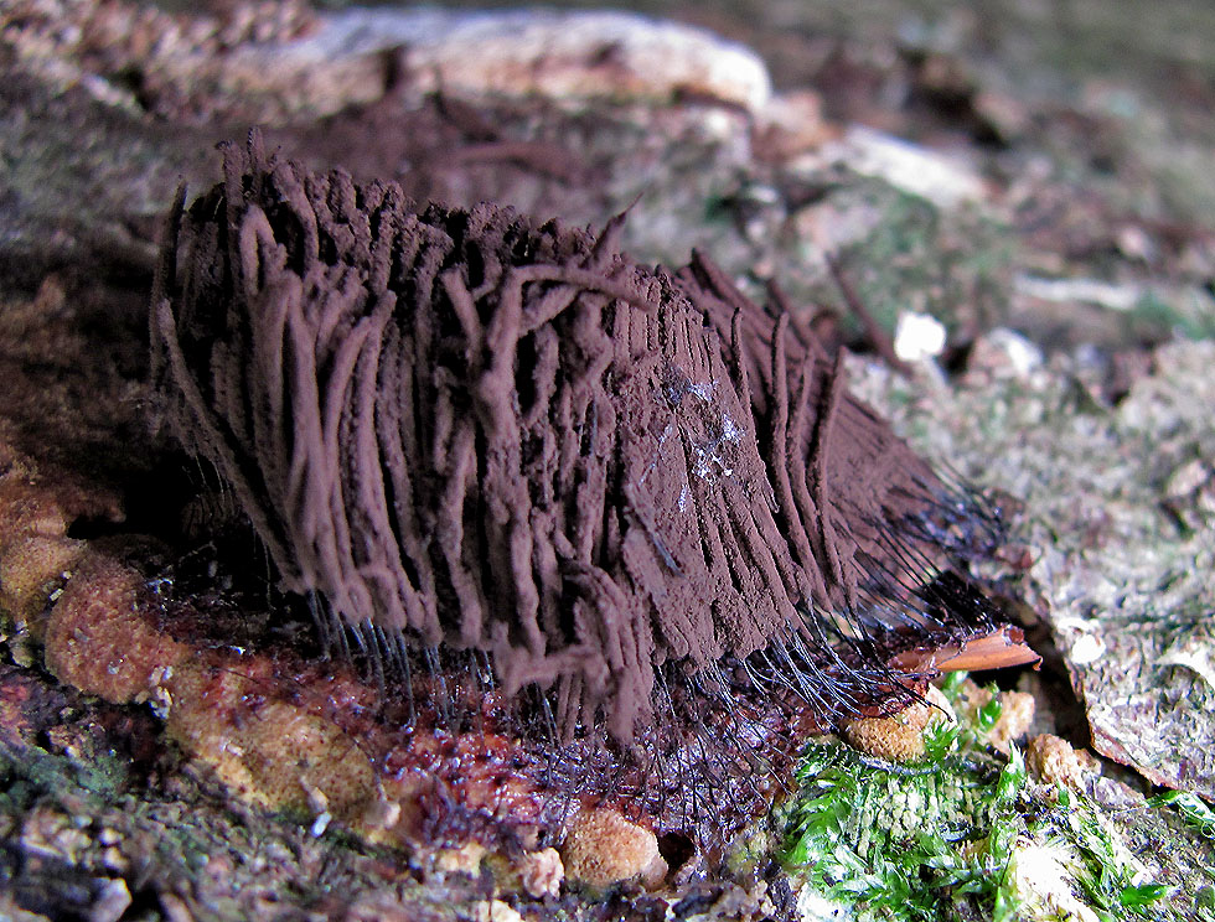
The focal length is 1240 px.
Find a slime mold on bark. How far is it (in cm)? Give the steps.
Location: (561, 470)
Edges: (164, 272), (1025, 662)
Apparent span = √((1025 − 164)² + (662 − 272)²) = 945 px
Physical span ≈ 3.7 cm
Depth = focal length × physical span / apparent span = 1240 × 3.7 / 945 = 4.9 cm
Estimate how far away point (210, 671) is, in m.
0.05
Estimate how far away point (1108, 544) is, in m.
0.06
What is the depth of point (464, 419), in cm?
4.7
